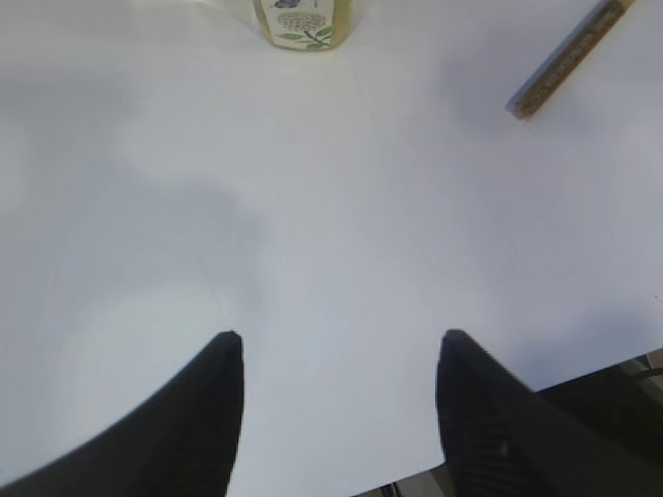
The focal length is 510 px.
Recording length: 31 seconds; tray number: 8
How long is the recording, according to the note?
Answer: The recording is 31 seconds long.
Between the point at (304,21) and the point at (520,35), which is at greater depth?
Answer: point at (520,35)
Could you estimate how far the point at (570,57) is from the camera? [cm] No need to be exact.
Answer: 33
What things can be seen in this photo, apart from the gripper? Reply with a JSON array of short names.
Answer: ["white tabletop", "brown stick-like object", "container with a leafy design", "dark cable"]
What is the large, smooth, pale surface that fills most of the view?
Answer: It is a white tabletop.
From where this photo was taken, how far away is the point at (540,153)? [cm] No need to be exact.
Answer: 34
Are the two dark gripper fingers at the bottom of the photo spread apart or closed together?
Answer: Spread apart
